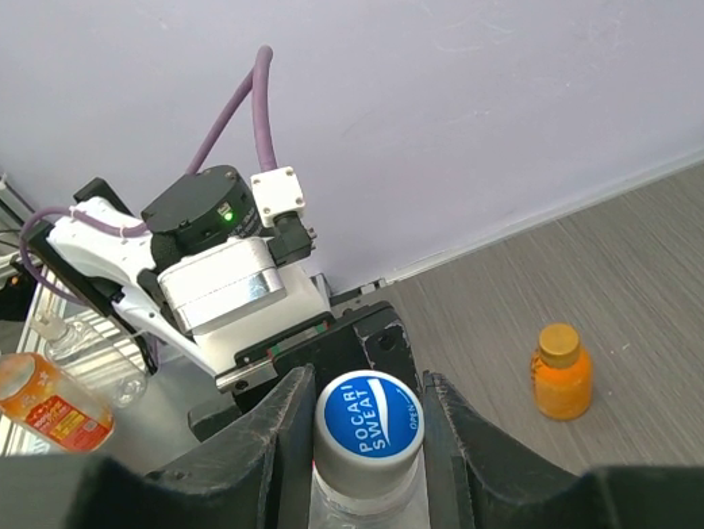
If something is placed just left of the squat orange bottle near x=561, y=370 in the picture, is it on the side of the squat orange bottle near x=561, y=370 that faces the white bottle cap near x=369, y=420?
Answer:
Yes.
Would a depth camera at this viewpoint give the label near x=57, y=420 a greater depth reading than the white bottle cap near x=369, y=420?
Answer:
Yes.
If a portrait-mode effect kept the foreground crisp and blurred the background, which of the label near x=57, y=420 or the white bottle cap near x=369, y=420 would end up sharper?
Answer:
The white bottle cap.
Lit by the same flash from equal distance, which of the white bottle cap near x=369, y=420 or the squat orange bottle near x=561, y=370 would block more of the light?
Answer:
The squat orange bottle.
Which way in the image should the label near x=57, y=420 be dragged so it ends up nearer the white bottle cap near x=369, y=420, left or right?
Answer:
Right.
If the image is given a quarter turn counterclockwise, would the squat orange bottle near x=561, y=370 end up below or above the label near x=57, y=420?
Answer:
Above.
